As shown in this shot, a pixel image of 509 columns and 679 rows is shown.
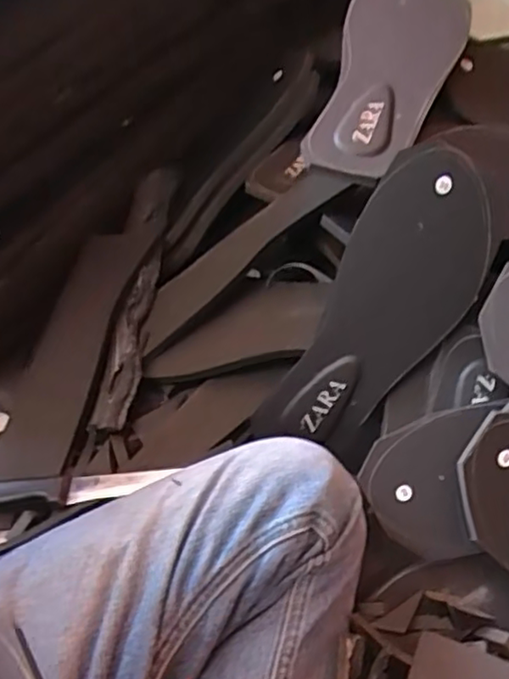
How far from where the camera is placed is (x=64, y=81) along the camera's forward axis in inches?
23.27

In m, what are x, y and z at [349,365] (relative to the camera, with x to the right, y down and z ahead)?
(0.073, 0.020, 0.484)

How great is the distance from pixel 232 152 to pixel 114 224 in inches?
5.09

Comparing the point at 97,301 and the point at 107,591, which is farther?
the point at 97,301

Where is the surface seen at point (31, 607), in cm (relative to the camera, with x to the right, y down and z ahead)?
(-12.9, 15.6, 37.3)

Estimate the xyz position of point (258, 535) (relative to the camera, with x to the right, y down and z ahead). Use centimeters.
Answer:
(0.2, 11.6, 37.2)

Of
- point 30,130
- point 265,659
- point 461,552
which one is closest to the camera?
point 265,659

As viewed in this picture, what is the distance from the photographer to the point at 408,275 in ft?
1.536

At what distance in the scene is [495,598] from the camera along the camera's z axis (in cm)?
42.2

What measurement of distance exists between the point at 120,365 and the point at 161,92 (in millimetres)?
278

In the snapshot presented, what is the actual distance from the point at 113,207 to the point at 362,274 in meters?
0.271

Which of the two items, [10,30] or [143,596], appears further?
[10,30]

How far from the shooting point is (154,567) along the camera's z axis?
373 millimetres

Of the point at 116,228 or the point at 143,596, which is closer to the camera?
the point at 143,596

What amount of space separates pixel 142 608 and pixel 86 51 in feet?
1.516

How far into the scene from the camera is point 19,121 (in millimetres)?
579

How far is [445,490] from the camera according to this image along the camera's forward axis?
43.4 cm

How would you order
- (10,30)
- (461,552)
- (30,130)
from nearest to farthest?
1. (461,552)
2. (10,30)
3. (30,130)

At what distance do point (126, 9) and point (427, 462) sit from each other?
1.535 feet

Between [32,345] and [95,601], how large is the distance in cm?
31.3

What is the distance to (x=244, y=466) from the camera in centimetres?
40.5

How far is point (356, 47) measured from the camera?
537 millimetres

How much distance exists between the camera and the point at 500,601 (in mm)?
421
